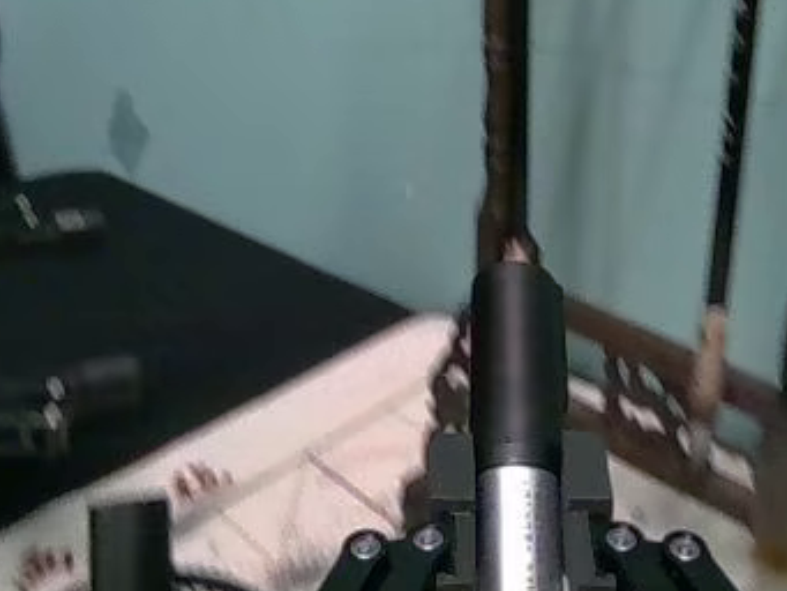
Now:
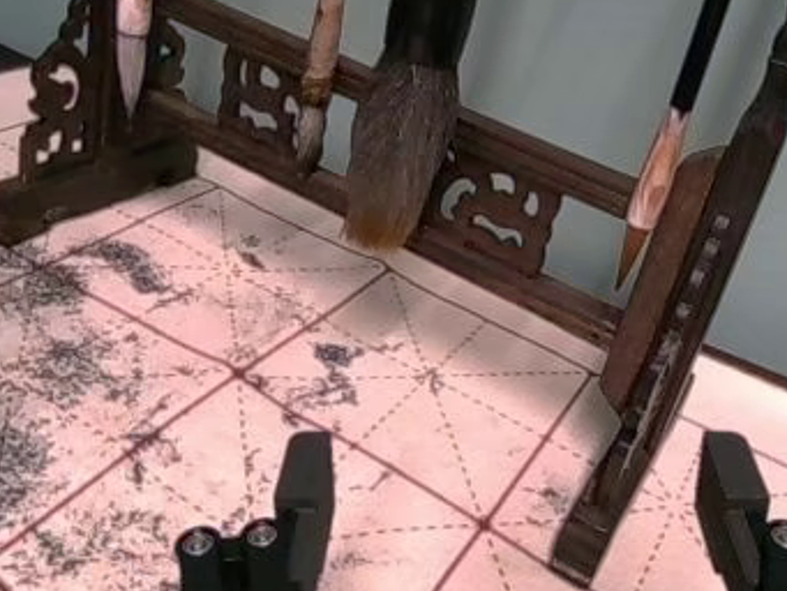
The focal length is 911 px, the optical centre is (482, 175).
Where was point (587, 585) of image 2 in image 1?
out of view
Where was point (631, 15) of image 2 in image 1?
out of view
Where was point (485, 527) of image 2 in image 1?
out of view
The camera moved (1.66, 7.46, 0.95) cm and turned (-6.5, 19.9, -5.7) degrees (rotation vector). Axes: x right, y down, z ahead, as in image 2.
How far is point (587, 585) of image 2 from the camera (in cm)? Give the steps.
In image 1: out of view, so can't triangulate
Estimated depth ≈ 27.2 cm
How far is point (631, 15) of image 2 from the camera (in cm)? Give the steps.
In image 1: out of view, so can't triangulate
Estimated depth ≈ 38.1 cm
